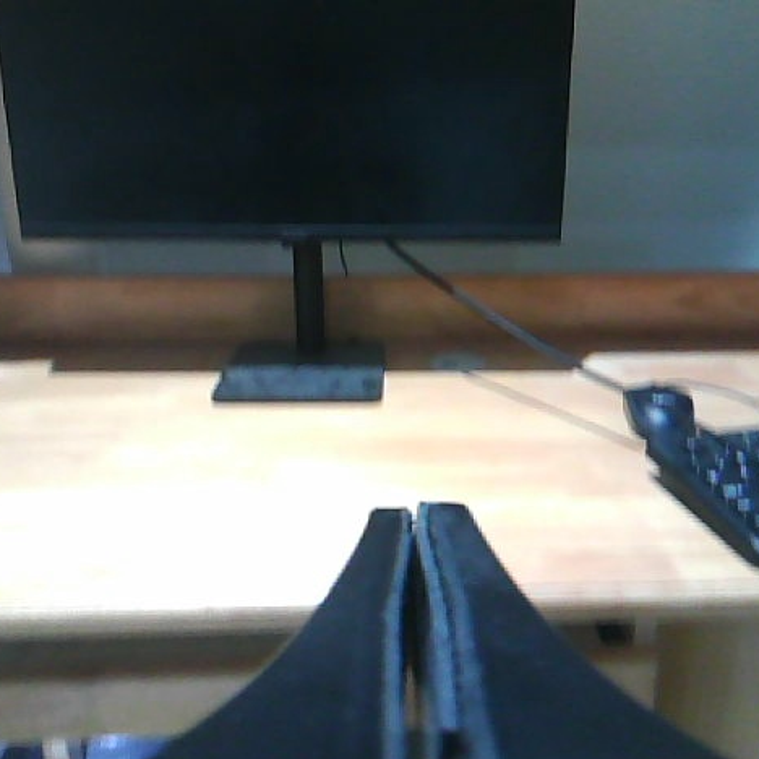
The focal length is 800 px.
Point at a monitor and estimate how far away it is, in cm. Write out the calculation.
Location: (307, 122)
Endpoints: (17, 199), (561, 199)
Apparent size = 561 − 17 = 544 px
True size ≈ 54.8 cm
Depth = focal length × true size ÷ apparent size = 800 × 54.8 ÷ 544 = 80.6 cm
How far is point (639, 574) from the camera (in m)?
0.545
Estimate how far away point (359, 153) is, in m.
0.807
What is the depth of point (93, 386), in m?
0.855
